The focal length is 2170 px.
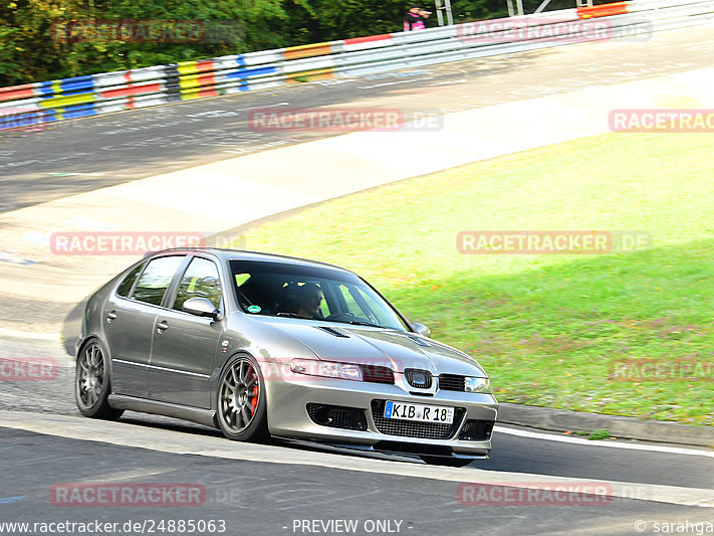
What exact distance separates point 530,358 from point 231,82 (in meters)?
41.1

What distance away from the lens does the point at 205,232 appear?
38239mm

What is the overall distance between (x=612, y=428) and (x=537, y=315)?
781 cm

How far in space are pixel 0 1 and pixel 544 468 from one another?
55.0 metres

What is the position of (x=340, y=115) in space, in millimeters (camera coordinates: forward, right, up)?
(54842, -406, 3853)

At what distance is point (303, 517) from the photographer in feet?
35.2

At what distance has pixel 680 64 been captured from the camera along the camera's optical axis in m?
61.2

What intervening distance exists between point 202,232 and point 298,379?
23684 mm

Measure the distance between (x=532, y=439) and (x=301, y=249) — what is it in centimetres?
1716

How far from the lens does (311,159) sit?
48.1 metres

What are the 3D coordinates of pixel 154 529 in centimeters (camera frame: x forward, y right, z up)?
(1019, -95, -123)

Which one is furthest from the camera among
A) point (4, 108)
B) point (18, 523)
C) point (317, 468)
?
point (4, 108)

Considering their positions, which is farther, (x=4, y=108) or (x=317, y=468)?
(x=4, y=108)

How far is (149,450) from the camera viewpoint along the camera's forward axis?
13908 mm

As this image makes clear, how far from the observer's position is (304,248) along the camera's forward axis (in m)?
35.7

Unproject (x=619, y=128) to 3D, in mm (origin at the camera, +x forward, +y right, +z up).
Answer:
(51059, 6156, 3279)

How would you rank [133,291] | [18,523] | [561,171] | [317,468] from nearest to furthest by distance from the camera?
[18,523], [317,468], [133,291], [561,171]

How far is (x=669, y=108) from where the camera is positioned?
53.3m

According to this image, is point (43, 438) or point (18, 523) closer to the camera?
point (18, 523)

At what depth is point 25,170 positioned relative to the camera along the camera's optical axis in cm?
4656

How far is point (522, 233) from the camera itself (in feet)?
115

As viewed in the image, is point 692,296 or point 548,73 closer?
point 692,296

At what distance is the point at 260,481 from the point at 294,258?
21.7 feet
